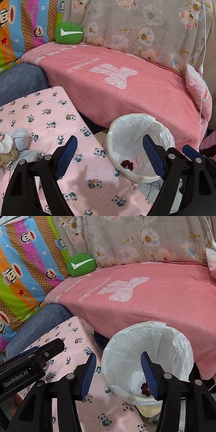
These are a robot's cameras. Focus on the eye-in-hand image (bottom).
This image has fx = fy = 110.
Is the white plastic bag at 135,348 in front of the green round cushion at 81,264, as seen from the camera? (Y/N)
Y.
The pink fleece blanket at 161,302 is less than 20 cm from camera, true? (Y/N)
N.
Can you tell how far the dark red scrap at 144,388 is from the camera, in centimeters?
The dark red scrap at 144,388 sits 36.7 cm from the camera.
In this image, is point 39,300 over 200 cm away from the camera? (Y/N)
N.
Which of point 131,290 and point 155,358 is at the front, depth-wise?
Out of point 131,290 and point 155,358, closest to the camera is point 155,358.
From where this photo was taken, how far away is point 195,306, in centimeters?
Point 195,306 lies at roughly 28.9 cm from the camera.
